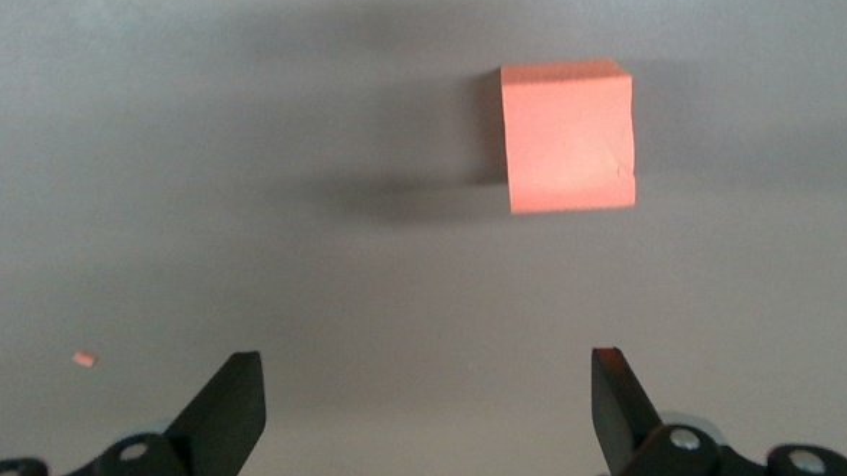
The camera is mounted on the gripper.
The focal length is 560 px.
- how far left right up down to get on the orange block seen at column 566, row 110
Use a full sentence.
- Pointing the fingers straight at the orange block seen at column 566, row 110 calls for a shift of 60mm right and 69mm up.
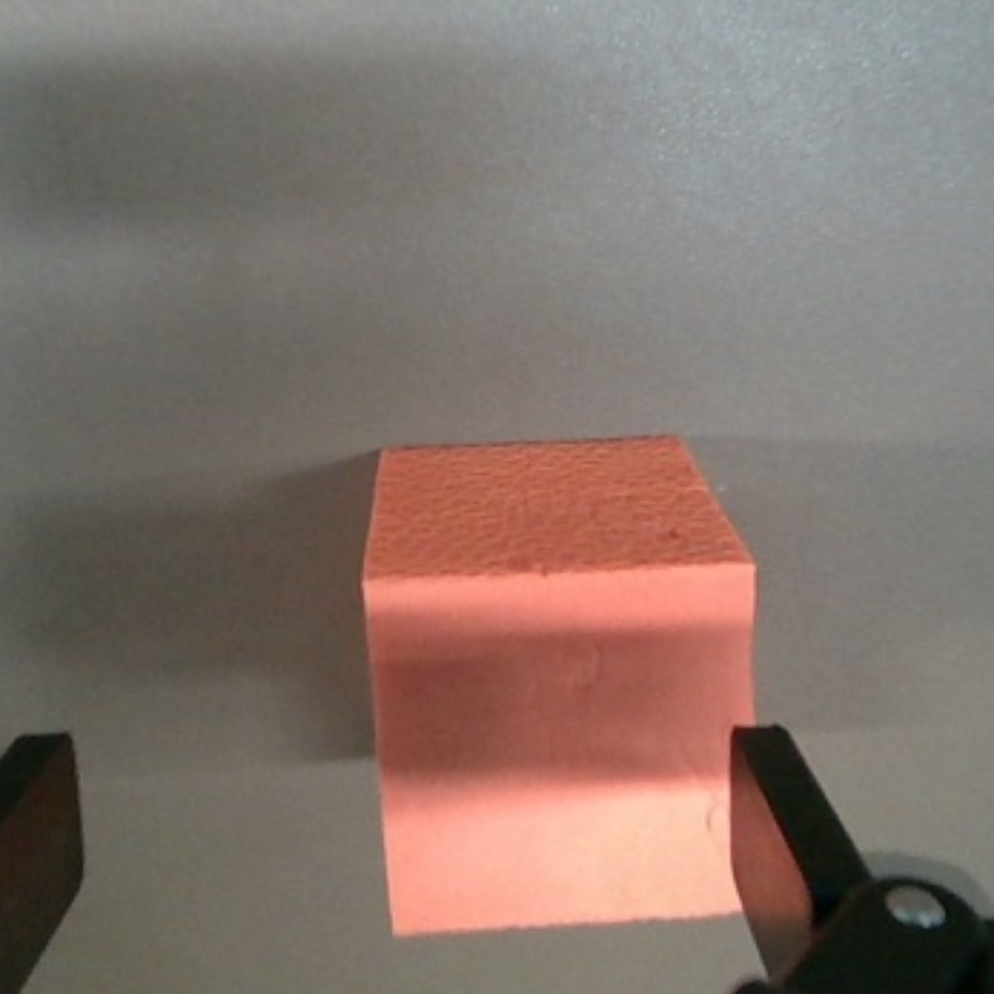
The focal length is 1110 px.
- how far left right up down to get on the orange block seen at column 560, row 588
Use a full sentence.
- Pointing the fingers straight at the orange block calls for a shift of 23mm right and 22mm up.
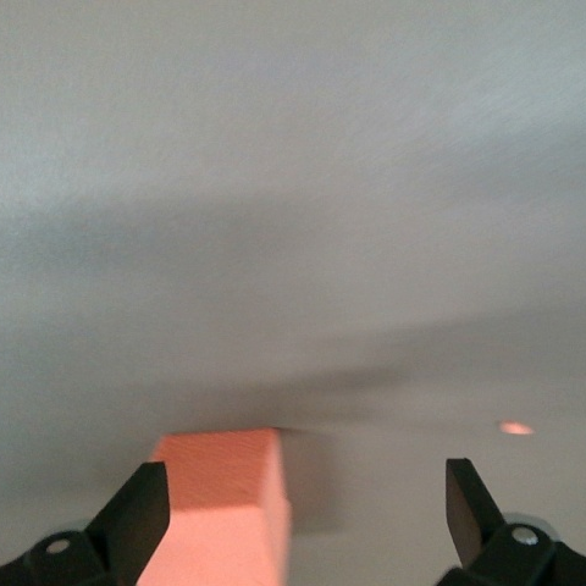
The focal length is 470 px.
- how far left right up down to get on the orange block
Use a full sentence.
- Pointing the fingers straight at the orange block calls for a shift of 35mm left and 42mm down.
